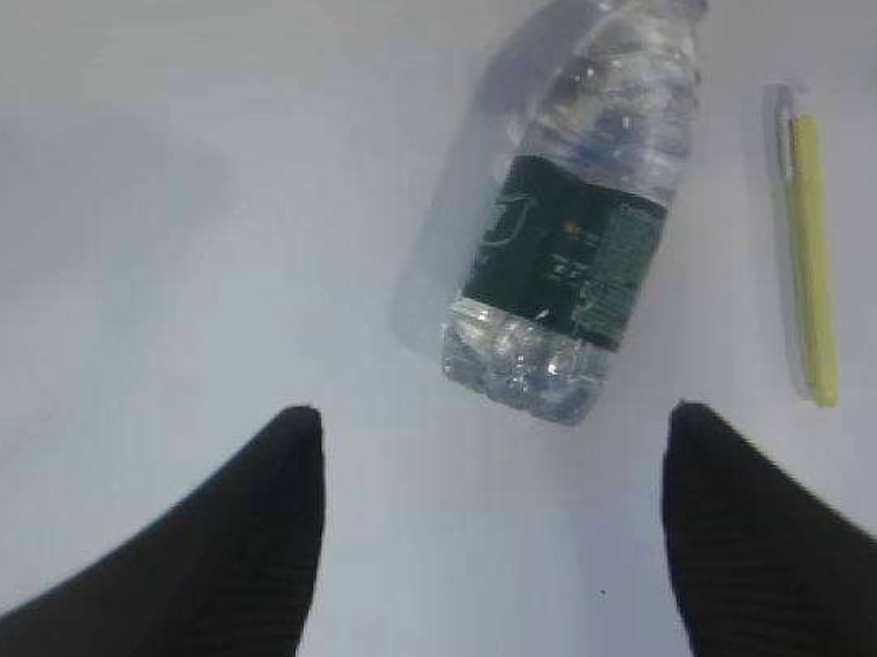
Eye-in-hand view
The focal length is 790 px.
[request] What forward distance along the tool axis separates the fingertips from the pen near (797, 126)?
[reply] About 0.213 m, forward only.
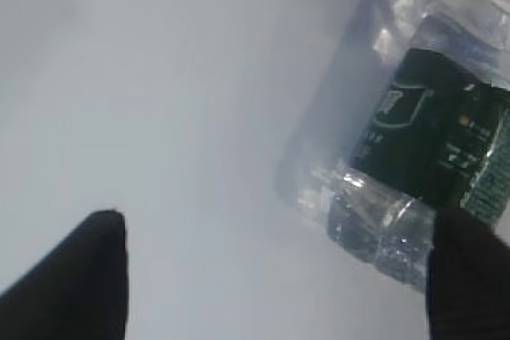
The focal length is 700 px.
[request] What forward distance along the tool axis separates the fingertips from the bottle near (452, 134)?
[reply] About 0.128 m, forward only.
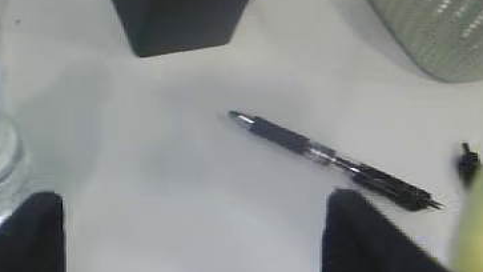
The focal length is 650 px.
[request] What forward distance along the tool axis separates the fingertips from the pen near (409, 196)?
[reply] About 0.251 m, forward only.
